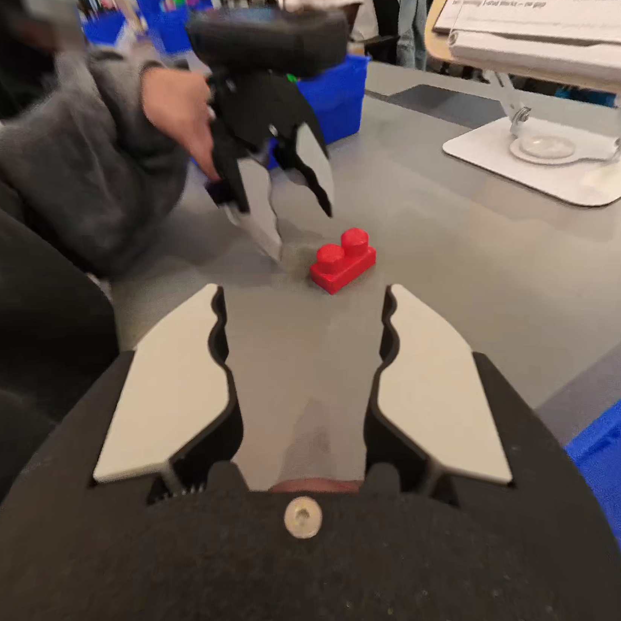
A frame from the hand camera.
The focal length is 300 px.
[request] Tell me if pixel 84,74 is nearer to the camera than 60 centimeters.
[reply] Yes.
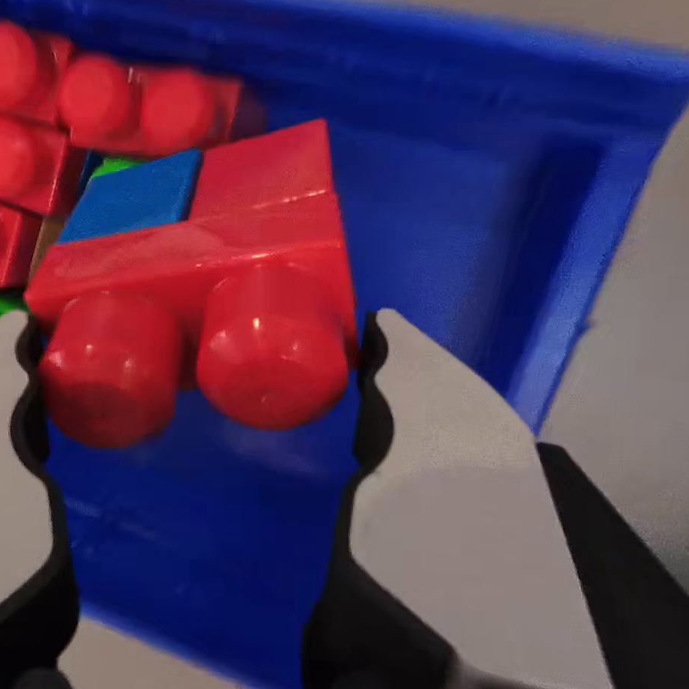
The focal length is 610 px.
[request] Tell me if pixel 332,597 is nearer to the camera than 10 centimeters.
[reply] Yes.
